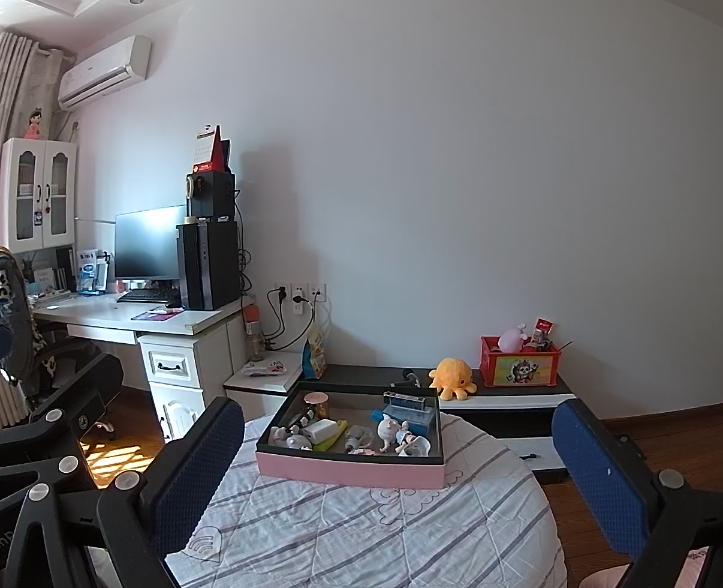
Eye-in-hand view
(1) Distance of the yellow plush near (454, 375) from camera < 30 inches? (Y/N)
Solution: N
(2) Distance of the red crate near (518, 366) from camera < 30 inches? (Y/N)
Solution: N
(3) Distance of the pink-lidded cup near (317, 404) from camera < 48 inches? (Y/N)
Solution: Y
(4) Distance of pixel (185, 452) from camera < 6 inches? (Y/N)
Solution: Y
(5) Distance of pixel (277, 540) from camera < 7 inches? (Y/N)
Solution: N
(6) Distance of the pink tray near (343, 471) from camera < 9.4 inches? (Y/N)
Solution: N
